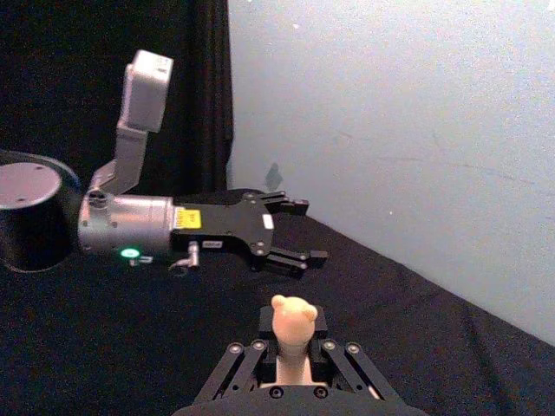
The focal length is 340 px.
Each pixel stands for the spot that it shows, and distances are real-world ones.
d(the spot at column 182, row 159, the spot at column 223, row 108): 17.7 centimeters
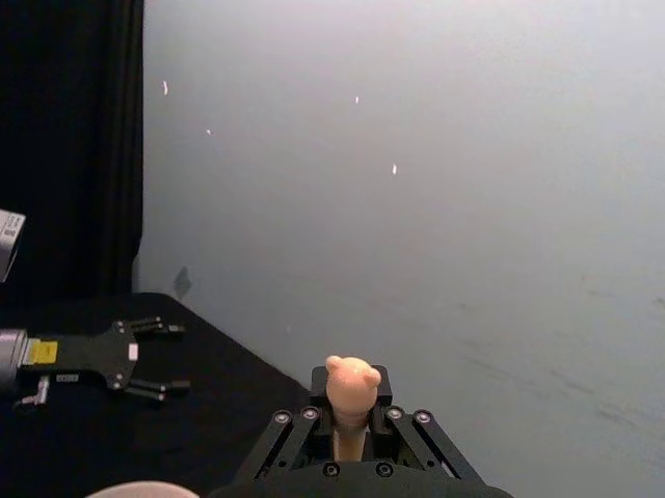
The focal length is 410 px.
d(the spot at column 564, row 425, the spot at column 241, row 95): 67.0 centimeters
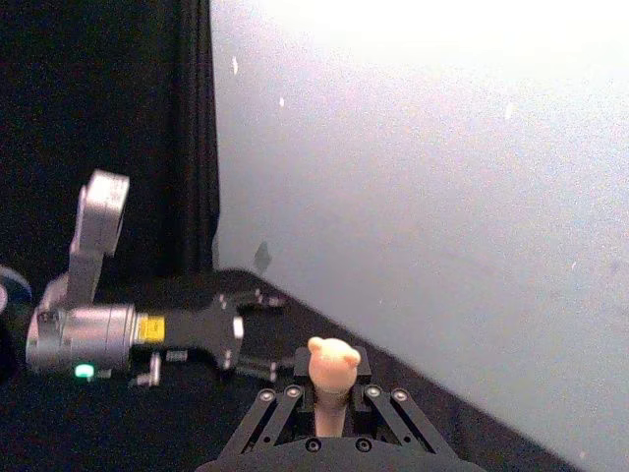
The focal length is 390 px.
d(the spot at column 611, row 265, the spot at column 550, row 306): 7.2 centimeters
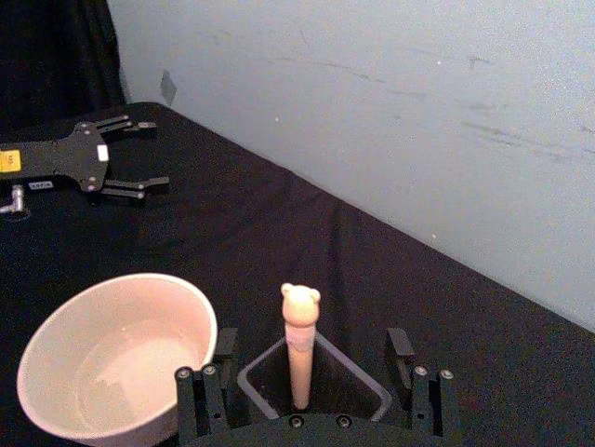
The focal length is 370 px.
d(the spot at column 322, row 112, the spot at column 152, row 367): 37.5 centimeters
